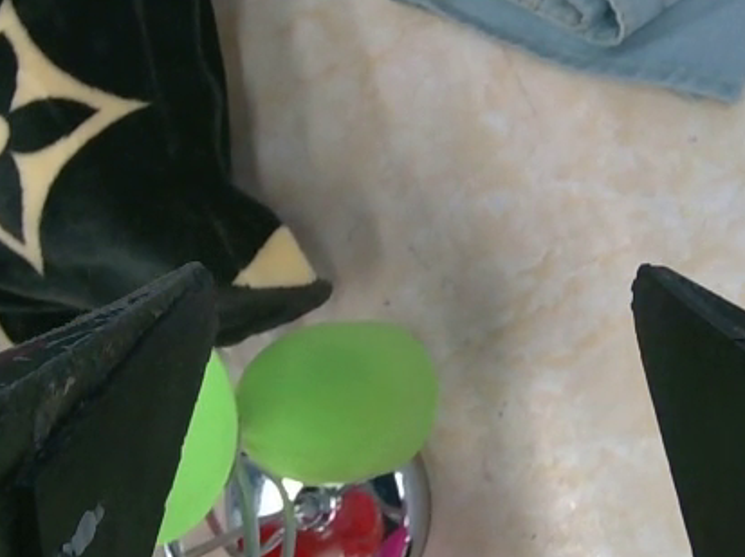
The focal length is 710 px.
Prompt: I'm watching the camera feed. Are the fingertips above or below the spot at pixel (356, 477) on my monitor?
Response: In the image, the fingertips are above the spot at pixel (356, 477).

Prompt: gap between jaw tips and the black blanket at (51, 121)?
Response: Something like 0.336 meters.

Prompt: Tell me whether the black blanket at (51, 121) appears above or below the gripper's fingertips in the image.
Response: In the image, the black blanket at (51, 121) is above the gripper's fingertips.

